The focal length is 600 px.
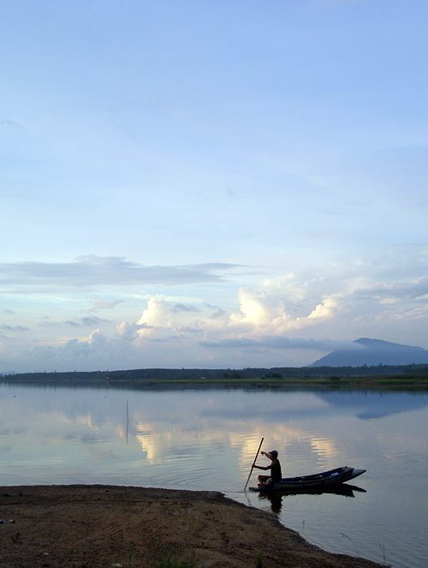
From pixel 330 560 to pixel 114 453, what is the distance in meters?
14.7

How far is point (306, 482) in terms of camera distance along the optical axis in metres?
16.0

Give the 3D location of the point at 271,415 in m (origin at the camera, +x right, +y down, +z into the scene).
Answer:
(3.91, 8.92, 39.96)

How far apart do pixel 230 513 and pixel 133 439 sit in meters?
15.6

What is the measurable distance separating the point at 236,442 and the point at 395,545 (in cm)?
1568

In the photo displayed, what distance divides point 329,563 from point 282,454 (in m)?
13.6

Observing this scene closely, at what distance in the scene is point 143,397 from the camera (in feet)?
237

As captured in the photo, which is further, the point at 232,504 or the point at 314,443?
the point at 314,443

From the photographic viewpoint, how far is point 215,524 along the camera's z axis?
35.6ft

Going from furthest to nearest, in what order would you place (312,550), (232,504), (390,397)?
(390,397) → (232,504) → (312,550)

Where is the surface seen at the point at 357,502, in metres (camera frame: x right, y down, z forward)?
(3.51, 5.36, 14.32)

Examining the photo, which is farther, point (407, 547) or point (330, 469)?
point (330, 469)

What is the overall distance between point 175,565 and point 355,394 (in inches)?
2446

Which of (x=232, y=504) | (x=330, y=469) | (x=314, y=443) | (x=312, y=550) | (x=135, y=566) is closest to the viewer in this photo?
(x=135, y=566)

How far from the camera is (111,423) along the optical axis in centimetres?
3462

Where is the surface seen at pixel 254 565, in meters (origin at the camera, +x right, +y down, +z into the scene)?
(0.58, 4.00, 8.34)

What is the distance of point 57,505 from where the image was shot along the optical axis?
469 inches

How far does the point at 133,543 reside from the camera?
9013mm

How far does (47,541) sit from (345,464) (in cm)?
1308

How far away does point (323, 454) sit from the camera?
22196 millimetres

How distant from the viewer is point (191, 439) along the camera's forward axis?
26779 mm

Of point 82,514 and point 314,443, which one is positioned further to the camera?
point 314,443

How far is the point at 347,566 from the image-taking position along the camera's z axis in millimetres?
8992
